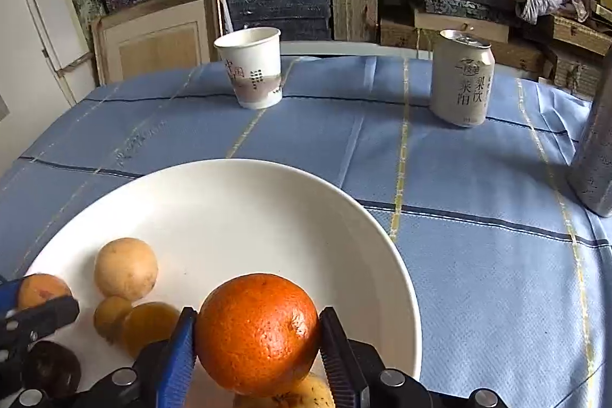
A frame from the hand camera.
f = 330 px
<question>Suppose a person claims the paper cup is farther from the lens than the large orange @ x=256, y=334. Is that person right or wrong?</question>
<answer>right</answer>
<question>Reading this image like a line of English text, which would you reach first, the paper cup or the speckled yellow fruit @ x=147, y=322?</question>
<answer>the speckled yellow fruit</answer>
<question>Were both items moved onto the same ray from the camera without changing their distances, which would be the occluded one, the large orange @ x=256, y=334 or the paper cup?</question>
<answer>the paper cup</answer>
<question>Viewing this photo the right way up, on which side of the paper cup does the speckled yellow fruit @ x=147, y=322 appear: left or right?</question>
<answer>left</answer>
